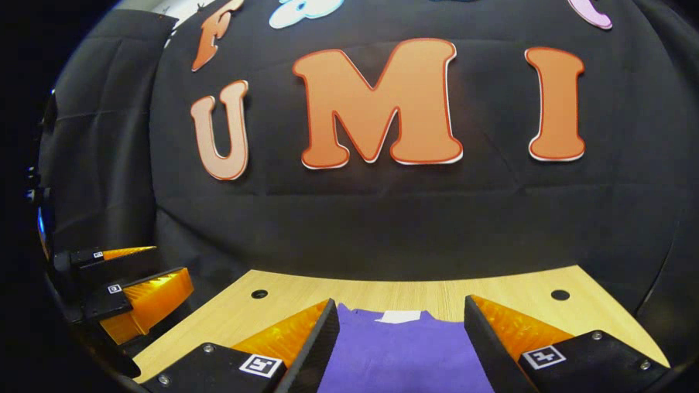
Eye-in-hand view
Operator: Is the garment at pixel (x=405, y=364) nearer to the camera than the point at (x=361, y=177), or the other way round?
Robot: The garment at pixel (x=405, y=364).
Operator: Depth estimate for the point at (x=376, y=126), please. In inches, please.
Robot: 19.8 inches.
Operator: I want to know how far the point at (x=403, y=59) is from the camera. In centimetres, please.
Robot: 43.0 centimetres.
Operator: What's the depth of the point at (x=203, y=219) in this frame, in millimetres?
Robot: 783 millimetres.
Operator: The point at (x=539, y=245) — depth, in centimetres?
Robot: 50.3 centimetres.
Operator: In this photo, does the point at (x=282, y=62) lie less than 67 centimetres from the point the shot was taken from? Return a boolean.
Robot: True
